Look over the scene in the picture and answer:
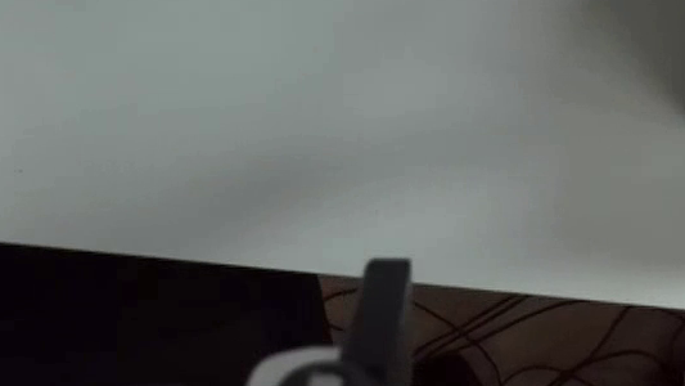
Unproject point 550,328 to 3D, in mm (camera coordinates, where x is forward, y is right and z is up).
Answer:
(1787, 402, -263)

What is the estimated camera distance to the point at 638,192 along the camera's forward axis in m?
0.399

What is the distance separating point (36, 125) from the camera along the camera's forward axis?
38.8 cm

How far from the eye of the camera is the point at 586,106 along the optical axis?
36.2cm

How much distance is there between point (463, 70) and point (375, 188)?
0.250 ft

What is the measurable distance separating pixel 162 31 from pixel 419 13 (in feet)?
0.298

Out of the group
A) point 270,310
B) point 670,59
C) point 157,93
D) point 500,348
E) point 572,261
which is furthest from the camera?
point 500,348

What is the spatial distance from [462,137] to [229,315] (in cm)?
21.8

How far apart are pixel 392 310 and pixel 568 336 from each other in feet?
5.711

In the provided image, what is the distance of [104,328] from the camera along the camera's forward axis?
0.568 metres

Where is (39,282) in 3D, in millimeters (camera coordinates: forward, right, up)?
(584, -173, -52)

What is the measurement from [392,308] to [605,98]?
246 mm

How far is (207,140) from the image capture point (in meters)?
0.389

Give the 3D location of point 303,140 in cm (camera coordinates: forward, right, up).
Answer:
(38.6, -1.4, 2.1)

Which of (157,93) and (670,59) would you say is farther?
(157,93)

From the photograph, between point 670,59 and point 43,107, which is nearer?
point 670,59

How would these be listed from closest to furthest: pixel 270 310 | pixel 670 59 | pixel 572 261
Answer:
1. pixel 670 59
2. pixel 572 261
3. pixel 270 310

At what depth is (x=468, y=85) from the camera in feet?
1.174

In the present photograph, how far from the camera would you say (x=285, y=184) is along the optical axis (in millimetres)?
407

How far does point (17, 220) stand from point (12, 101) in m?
0.073

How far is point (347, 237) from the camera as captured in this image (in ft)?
1.420

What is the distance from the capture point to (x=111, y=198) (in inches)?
16.53

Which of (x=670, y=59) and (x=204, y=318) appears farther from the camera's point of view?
(x=204, y=318)
